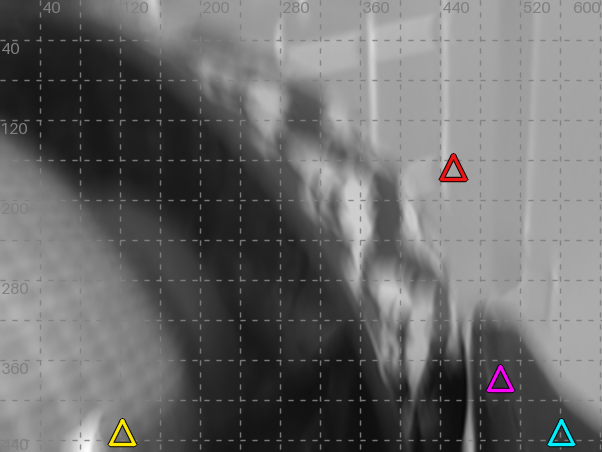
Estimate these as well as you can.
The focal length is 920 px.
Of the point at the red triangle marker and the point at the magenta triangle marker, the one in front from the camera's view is the point at the magenta triangle marker.
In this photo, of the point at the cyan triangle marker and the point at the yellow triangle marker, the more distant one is the point at the yellow triangle marker.
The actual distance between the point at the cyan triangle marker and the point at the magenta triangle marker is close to 1.9cm.
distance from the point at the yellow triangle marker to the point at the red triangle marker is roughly 51.3cm
